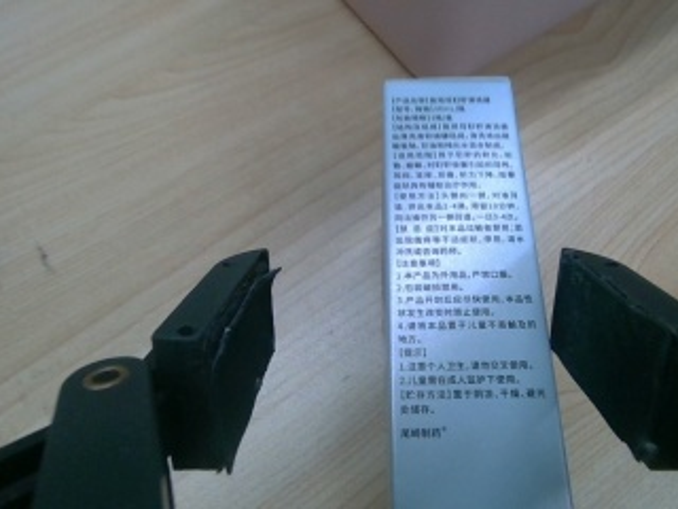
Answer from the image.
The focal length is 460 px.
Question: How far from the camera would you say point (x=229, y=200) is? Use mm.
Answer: about 214mm

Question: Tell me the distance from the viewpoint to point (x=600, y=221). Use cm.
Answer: about 19.7cm

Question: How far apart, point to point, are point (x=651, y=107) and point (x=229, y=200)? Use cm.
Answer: about 20.9cm

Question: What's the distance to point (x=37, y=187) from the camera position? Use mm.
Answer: about 224mm

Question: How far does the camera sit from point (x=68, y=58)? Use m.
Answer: about 0.252m

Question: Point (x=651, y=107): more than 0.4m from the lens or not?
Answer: no

